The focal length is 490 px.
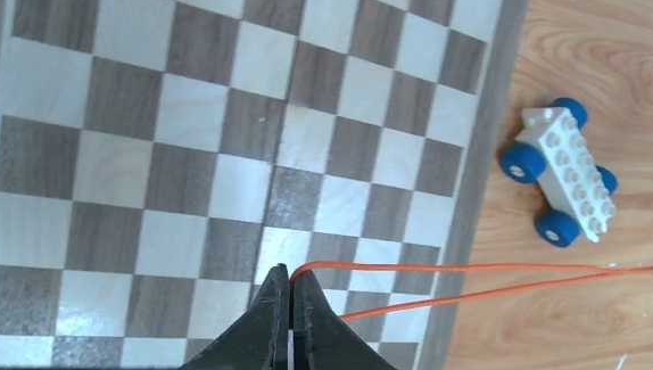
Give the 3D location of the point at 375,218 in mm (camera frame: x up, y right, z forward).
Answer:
(-19, 27, 277)

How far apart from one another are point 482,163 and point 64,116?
9.14 inches

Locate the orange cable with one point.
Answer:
(487, 266)

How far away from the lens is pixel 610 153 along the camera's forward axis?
1.322 feet

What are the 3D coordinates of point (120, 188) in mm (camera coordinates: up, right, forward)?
(-2, -91, 212)

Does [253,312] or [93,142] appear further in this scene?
[93,142]

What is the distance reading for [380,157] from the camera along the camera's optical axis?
27.3 cm

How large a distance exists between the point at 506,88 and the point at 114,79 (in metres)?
0.225

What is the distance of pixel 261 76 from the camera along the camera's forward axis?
23.6 cm

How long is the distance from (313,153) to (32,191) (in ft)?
0.427

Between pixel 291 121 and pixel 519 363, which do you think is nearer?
pixel 291 121

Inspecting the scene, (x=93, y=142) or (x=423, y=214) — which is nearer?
(x=93, y=142)

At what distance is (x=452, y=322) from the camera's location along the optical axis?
316mm

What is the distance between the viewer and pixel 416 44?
27.5cm

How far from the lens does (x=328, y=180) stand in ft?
0.853

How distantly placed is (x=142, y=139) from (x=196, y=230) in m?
0.049

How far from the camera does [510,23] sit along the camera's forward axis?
30.4 cm

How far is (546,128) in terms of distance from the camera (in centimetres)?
32.6
